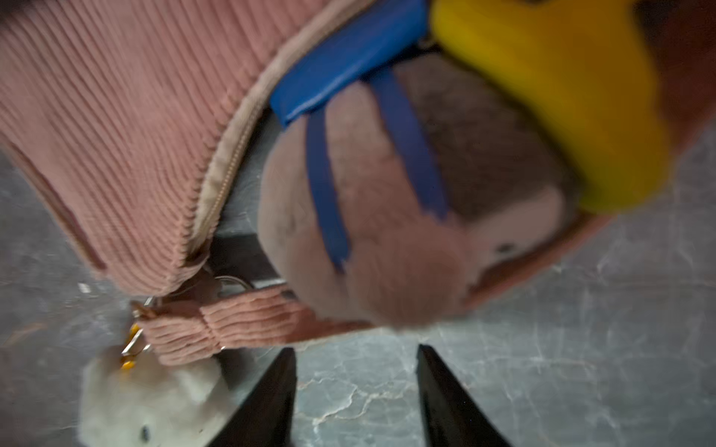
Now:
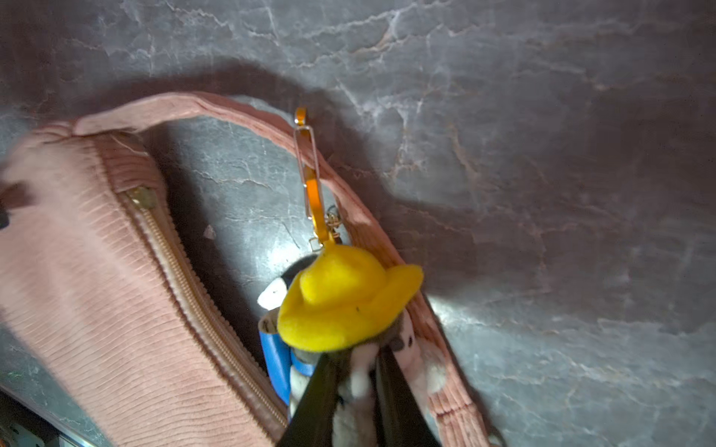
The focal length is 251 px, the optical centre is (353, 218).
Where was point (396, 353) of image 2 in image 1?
moved
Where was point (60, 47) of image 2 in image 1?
out of view
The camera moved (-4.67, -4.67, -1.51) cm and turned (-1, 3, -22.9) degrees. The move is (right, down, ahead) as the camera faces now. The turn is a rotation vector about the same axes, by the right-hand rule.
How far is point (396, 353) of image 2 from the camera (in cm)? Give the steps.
Same point in image 1: it moved, so can't triangulate
Depth by eye ~ 8.7 cm
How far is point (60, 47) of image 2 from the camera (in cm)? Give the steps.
Same point in image 1: out of view, so can't triangulate
Depth by eye ~ 14.3 cm
